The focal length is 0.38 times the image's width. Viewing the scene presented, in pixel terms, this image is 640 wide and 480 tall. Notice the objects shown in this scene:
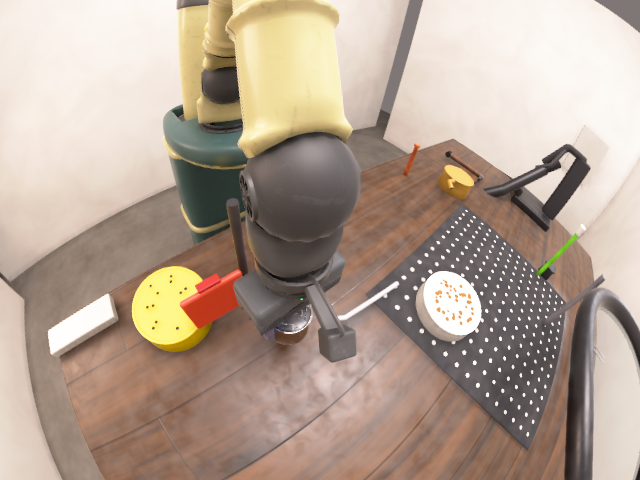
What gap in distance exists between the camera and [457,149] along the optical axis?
1134 mm

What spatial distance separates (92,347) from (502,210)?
1.347m

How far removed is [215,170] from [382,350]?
623 millimetres

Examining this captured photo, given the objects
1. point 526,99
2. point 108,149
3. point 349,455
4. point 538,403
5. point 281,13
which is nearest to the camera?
point 281,13

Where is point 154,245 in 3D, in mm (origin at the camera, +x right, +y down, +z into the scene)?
(-1058, 35, 1320)

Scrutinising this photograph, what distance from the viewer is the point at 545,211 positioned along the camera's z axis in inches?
32.05

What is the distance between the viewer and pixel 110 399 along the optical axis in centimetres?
25.2

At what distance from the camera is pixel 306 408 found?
0.328 metres

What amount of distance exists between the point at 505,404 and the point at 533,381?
12.6 centimetres

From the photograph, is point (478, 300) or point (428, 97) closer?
point (478, 300)

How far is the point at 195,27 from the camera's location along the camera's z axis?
358 mm

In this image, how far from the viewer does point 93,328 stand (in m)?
0.305

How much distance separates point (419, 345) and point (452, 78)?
247.4cm

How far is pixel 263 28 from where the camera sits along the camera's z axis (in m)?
0.092

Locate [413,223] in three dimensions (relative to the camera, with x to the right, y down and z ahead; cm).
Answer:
(26.3, -4.6, 65.4)

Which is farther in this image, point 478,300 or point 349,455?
point 478,300

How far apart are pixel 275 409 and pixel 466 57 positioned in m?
2.719

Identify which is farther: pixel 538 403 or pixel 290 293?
pixel 538 403

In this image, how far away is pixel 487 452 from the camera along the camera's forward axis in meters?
0.268

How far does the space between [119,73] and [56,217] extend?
42.92 inches

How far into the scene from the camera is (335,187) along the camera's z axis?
12.7 centimetres

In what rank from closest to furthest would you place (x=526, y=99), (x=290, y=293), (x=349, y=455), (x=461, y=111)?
(x=290, y=293), (x=349, y=455), (x=526, y=99), (x=461, y=111)

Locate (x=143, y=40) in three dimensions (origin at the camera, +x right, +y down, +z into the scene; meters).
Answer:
(-1.032, -1.167, 0.818)
